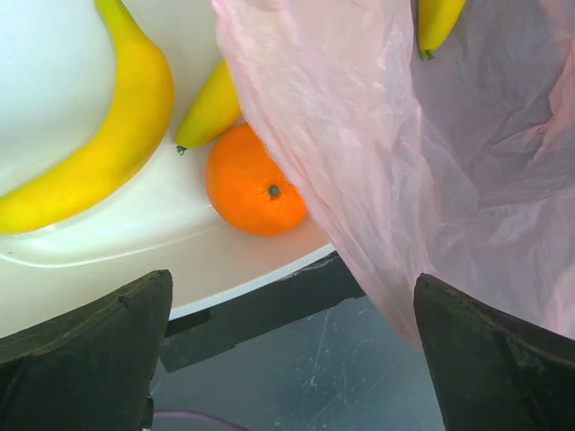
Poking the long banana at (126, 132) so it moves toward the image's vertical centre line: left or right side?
Left.
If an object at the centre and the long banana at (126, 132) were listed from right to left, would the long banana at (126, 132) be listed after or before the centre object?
After.
